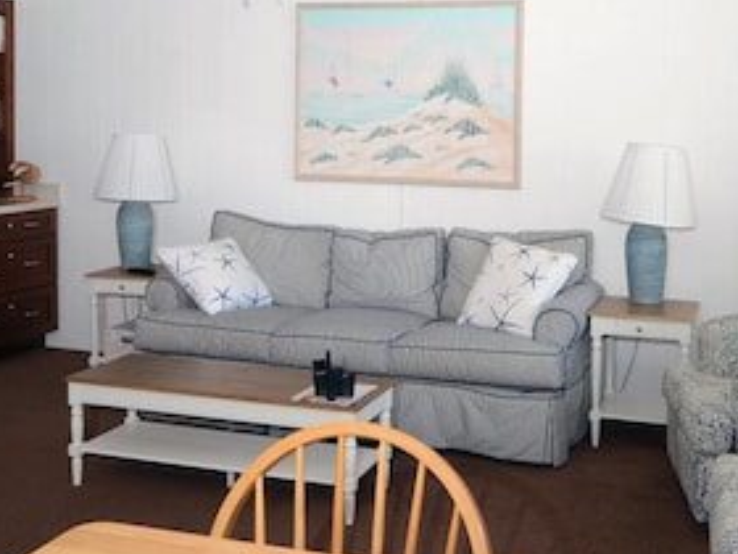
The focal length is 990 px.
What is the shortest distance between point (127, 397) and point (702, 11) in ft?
10.2

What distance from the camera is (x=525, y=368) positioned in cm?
413

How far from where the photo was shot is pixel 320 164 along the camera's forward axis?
5.47 metres

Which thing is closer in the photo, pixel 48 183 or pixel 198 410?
pixel 198 410

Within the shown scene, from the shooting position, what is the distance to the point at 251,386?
12.7 ft

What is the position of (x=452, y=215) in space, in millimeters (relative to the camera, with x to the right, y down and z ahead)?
(445, -333, 5248)

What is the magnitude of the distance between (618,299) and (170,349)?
212 cm

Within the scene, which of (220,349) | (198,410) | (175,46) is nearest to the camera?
(198,410)

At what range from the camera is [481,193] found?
5170mm

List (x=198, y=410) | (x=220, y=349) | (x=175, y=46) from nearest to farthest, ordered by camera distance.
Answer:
1. (x=198, y=410)
2. (x=220, y=349)
3. (x=175, y=46)

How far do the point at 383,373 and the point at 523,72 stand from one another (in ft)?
5.62

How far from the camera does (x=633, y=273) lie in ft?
15.0

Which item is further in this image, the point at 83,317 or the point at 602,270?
the point at 83,317

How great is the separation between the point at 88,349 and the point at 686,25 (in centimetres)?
392

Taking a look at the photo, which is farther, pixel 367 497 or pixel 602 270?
pixel 602 270

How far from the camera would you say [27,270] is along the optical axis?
598 centimetres

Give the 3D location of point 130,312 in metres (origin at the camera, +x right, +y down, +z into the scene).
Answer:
(-1.36, 0.19, 5.91)

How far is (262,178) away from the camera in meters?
5.64

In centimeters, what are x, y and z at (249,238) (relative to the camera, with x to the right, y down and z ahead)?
(-63, -21, 535)

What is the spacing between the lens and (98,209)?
609 centimetres

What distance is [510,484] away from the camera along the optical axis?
13.1 ft

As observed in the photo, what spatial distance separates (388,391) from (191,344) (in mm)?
1171

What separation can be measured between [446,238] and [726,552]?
2.89 metres
